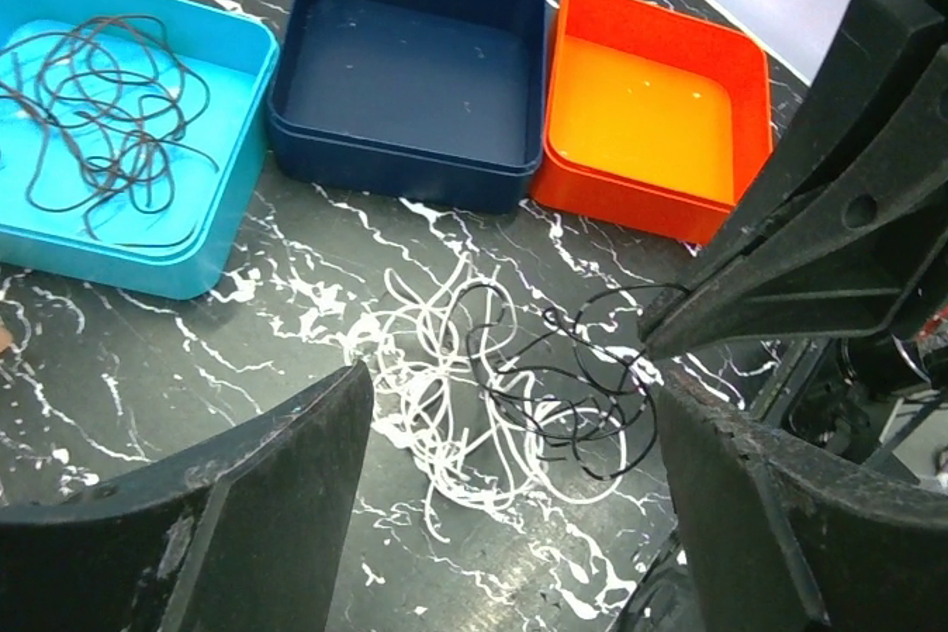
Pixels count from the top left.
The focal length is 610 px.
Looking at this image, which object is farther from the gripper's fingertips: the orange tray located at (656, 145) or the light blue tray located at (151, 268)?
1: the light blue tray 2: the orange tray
2
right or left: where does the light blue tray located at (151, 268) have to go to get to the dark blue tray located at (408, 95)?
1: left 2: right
2
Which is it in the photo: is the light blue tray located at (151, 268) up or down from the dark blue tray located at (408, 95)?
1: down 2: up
1
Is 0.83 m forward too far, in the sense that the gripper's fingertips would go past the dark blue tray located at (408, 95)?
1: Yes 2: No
1
